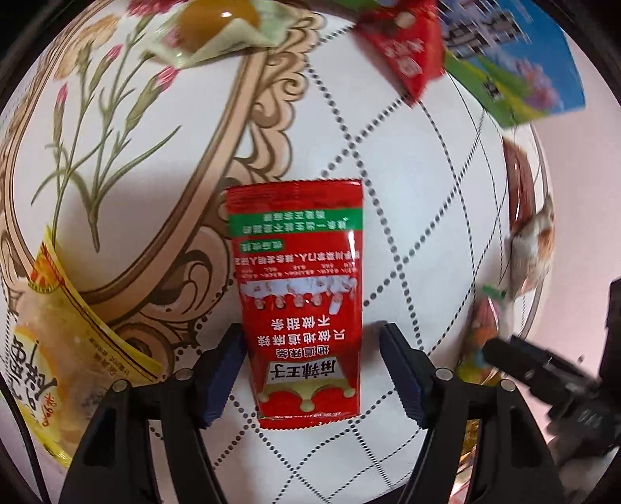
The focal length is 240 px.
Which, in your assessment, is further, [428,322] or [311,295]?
[428,322]

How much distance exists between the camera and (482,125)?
11.7 centimetres

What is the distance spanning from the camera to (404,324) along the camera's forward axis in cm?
9.5

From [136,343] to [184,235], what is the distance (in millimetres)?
48

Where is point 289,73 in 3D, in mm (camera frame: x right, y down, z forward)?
(-9, -78, 75)

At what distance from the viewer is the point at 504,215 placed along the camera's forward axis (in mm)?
124

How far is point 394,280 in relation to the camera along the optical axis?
0.299 feet

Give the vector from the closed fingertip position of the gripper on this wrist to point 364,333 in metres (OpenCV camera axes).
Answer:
(0.021, -0.006, -0.040)

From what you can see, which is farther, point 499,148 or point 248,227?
point 499,148

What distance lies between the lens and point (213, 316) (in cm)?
8.1

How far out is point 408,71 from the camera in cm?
8.2

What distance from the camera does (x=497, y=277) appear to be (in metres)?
0.124

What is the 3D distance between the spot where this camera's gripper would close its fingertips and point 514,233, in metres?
0.165

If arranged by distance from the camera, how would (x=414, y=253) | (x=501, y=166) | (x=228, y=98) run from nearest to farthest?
1. (x=228, y=98)
2. (x=414, y=253)
3. (x=501, y=166)

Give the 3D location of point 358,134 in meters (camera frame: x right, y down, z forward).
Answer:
(0.018, -0.051, 0.083)

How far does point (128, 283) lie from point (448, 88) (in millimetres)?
198

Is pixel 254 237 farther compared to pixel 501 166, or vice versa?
pixel 501 166

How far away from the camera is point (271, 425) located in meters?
0.083

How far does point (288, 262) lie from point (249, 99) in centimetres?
6.4

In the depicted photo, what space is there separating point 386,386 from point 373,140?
11.0 centimetres

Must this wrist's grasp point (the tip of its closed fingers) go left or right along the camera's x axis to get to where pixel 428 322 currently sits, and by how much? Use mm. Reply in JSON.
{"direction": "right", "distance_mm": 55}

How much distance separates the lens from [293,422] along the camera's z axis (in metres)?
0.083

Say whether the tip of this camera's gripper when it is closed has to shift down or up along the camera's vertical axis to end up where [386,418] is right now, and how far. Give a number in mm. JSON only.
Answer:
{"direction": "down", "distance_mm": 49}

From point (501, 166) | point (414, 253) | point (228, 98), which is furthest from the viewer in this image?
point (501, 166)

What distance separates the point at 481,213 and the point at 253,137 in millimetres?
124

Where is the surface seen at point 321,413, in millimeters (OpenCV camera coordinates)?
(4, 62, 84)

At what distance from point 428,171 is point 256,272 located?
0.280 feet
